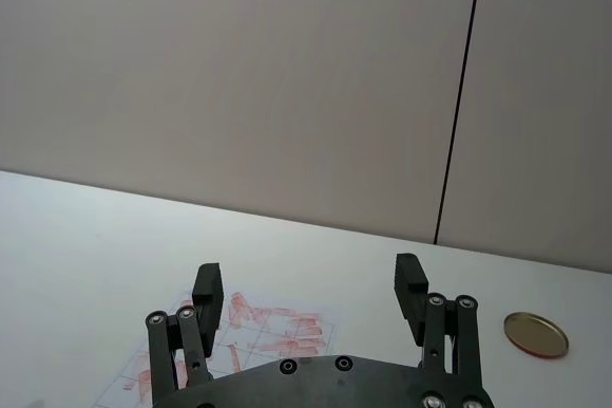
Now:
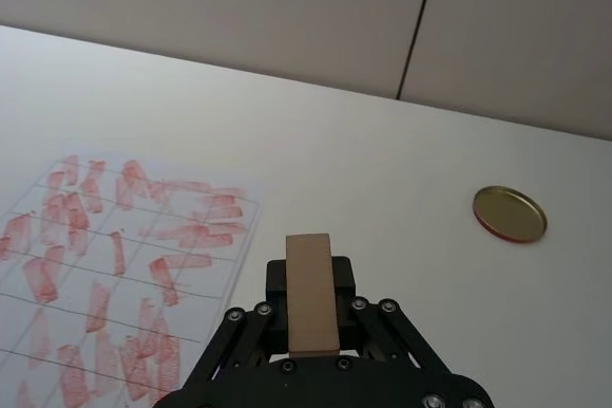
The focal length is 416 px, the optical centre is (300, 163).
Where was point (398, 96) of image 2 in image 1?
[435, 241]
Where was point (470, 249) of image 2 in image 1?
[504, 363]
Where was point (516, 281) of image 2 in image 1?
[546, 390]
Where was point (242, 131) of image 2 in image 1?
[315, 270]
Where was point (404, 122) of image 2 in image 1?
[442, 261]
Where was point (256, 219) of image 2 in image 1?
[333, 336]
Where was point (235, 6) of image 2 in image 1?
[307, 178]
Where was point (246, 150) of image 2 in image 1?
[320, 285]
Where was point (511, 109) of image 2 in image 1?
[530, 249]
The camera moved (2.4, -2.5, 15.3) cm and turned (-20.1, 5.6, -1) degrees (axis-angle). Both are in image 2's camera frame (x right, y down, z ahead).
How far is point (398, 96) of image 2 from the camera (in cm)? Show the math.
In image 1: (435, 241)
Lens distortion: small
Corrected for the turn = (435, 241) rotated by (20.1, -5.6, 1) degrees = (390, 95)
Shift in x = 390 - 398 = -8 px, too small to triangulate
Depth by eye ≈ 52.9 cm
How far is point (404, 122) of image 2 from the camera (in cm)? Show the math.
In image 1: (442, 261)
Lens distortion: small
Corrected for the turn = (442, 261) rotated by (20.1, -5.6, 1) degrees = (395, 114)
Shift in x = 395 - 404 = -9 px, too small to triangulate
Depth by eye ≈ 48.5 cm
